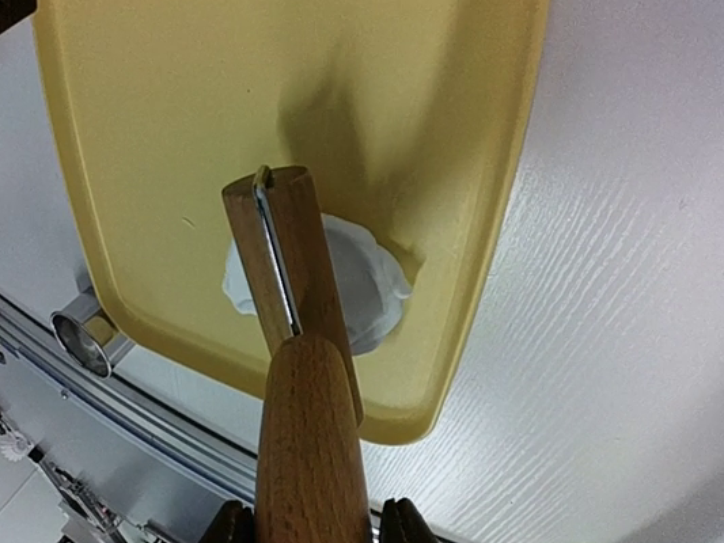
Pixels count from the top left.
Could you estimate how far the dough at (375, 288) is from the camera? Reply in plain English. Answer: Measured from the camera, the dough at (375, 288) is 17.3 centimeters away.
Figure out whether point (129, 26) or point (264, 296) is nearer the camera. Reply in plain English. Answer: The nearer to the camera, of point (264, 296) and point (129, 26), is point (264, 296).
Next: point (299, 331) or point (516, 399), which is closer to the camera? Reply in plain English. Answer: Depth-wise, of point (299, 331) and point (516, 399), the nearer is point (299, 331).
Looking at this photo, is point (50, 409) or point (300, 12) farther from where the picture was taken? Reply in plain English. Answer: Between point (50, 409) and point (300, 12), the one lying at greater depth is point (50, 409).
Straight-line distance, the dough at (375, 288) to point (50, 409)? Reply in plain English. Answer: The distance of the dough at (375, 288) from point (50, 409) is about 54.9 centimeters.
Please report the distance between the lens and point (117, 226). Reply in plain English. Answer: The camera is separated from point (117, 226) by 24.3 centimeters.
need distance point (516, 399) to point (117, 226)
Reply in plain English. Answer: Between point (516, 399) and point (117, 226), the distance is 23.3 centimeters.
